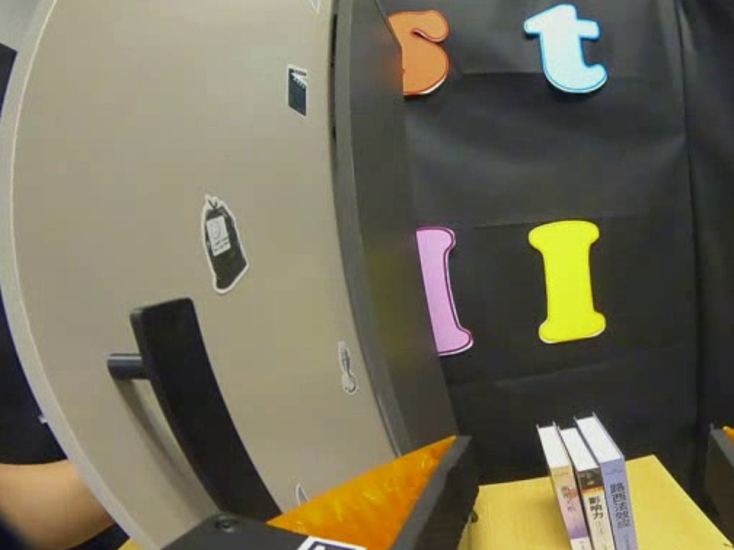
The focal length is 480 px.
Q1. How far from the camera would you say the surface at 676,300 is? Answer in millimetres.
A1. about 992 millimetres

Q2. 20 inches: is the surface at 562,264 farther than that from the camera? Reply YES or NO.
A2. YES

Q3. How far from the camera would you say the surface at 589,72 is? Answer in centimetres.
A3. about 98.3 centimetres

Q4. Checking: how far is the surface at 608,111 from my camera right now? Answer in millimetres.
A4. about 990 millimetres

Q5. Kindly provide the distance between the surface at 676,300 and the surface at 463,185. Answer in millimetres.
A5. about 640 millimetres

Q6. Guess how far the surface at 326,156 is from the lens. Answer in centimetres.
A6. about 44.5 centimetres

